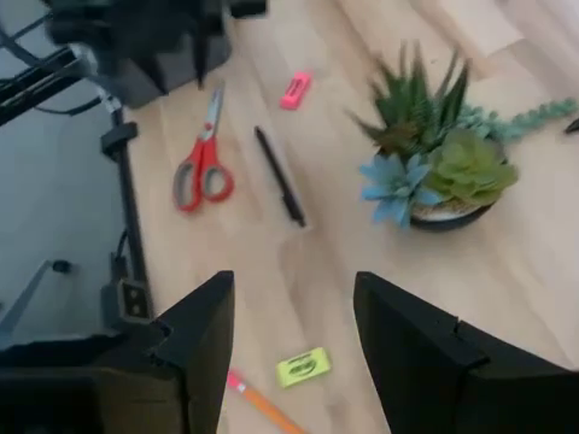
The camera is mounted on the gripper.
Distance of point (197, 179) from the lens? 46.0 centimeters
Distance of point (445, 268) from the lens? 35.2 centimeters
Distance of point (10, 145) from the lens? 195.5 centimeters
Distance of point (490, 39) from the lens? 42.9 centimeters
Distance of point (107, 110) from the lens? 56.2 centimeters
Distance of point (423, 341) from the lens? 7.2 centimeters
